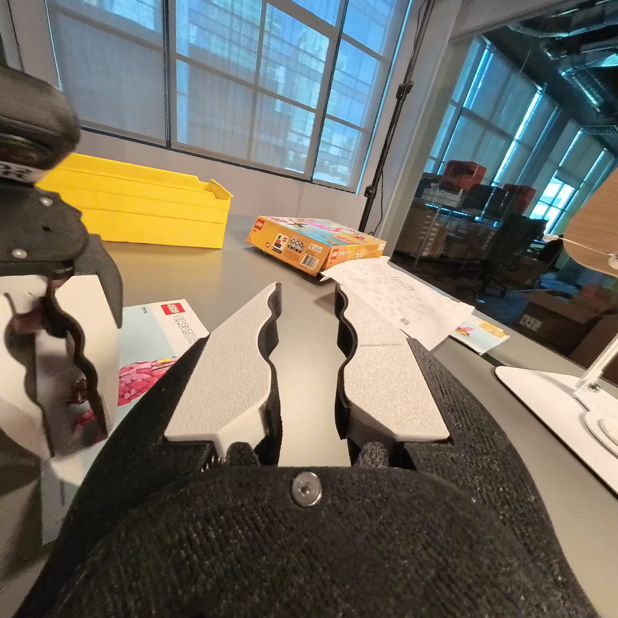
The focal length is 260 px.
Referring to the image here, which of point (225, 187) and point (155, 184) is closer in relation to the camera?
point (155, 184)

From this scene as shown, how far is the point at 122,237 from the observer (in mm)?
426

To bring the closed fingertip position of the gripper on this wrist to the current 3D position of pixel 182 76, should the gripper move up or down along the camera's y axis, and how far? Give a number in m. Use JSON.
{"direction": "up", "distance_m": 2.007}

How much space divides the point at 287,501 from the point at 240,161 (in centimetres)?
325.1

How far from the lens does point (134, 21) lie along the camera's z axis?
1.98 meters

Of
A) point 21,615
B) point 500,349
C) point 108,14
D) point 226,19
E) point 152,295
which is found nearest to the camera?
point 21,615

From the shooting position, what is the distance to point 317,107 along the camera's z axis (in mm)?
2868

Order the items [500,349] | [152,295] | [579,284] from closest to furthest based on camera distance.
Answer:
[152,295]
[500,349]
[579,284]

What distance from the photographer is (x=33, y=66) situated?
1.84 m

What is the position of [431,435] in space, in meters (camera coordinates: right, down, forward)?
(0.030, 0.031, 0.063)

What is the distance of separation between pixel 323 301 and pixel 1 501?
34.2 centimetres

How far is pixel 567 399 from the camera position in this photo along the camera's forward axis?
0.30 m

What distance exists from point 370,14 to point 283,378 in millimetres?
3979

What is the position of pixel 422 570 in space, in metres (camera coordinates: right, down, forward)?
(0.018, 0.041, 0.041)

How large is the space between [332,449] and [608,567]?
17.8 cm

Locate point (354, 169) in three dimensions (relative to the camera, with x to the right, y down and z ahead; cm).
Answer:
(59.7, -183.7, 342.2)

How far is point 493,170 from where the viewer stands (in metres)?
4.37

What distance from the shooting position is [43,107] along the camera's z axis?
109 mm

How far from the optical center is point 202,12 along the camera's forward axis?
2123mm

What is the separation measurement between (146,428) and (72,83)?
3141 millimetres

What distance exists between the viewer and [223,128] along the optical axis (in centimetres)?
256.5

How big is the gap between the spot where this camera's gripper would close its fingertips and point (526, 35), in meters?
4.79

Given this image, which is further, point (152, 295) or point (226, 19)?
point (226, 19)

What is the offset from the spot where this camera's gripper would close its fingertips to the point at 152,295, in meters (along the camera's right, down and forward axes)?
(-0.188, -0.003, 0.159)

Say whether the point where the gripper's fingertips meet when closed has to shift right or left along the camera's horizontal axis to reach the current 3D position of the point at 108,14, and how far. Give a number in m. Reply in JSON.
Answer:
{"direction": "left", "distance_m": 1.472}

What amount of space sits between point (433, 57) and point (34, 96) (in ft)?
12.90

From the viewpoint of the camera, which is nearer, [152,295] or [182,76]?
[152,295]
